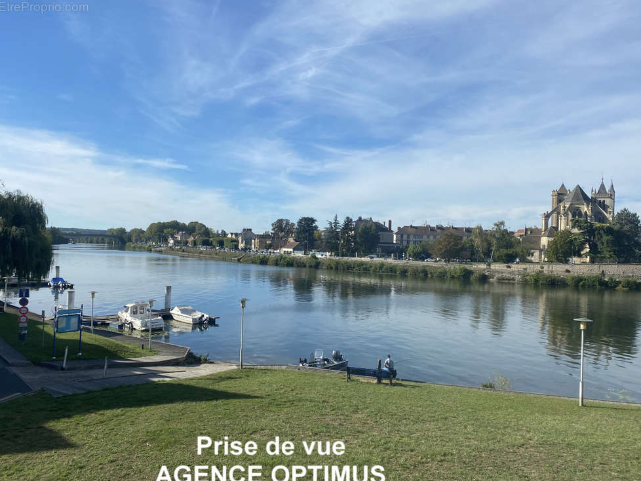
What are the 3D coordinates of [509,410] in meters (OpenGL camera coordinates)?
(6.55, -5.90, -14.33)

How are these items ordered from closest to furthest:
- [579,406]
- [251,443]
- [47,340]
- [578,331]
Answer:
[251,443]
[579,406]
[47,340]
[578,331]

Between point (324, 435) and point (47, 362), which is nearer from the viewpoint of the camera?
point (324, 435)

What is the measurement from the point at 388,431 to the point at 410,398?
477 cm

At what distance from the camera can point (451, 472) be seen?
343 inches

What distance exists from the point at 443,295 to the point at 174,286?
47.4 m

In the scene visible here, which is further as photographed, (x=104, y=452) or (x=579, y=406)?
(x=579, y=406)

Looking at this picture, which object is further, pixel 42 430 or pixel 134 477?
pixel 42 430

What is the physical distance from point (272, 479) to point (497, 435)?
21.4ft

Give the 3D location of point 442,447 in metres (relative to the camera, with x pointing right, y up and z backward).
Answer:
(2.99, -5.06, -10.11)

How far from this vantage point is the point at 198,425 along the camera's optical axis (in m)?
10.9

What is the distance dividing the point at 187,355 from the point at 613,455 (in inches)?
808

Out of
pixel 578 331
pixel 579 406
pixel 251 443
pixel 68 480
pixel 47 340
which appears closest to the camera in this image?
pixel 68 480

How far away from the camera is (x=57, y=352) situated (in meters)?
20.6

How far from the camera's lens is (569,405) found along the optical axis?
16031mm

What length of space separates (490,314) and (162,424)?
49.6 m

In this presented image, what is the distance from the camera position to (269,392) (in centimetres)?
1490

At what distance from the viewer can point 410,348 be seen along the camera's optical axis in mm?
34093

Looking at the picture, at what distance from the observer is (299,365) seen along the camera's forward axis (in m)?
23.1

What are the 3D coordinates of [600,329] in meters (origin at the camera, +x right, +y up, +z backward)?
(30.12, -9.58, -44.53)

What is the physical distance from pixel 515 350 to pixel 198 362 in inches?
1011

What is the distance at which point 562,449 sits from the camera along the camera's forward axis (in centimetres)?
1040

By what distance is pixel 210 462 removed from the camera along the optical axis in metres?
8.79
